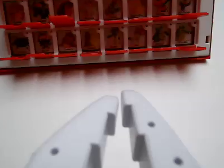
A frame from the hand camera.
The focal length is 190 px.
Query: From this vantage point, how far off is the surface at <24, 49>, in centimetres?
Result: Maybe 25.7 centimetres.
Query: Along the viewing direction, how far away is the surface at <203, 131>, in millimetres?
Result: About 230 millimetres.
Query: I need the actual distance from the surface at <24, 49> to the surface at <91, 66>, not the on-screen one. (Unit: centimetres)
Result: Close to 9.3 centimetres.
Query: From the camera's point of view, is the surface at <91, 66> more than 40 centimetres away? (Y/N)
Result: N.
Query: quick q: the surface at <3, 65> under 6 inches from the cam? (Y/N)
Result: N.
